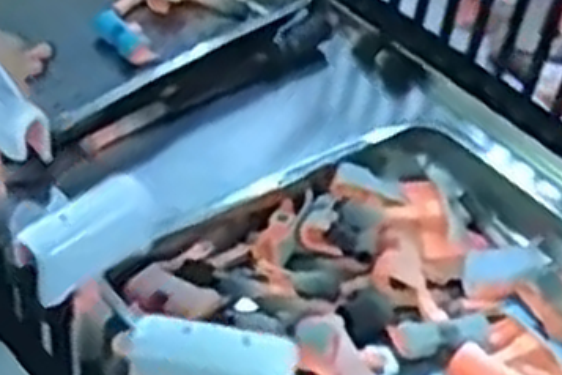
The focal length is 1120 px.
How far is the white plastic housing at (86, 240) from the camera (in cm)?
59.6
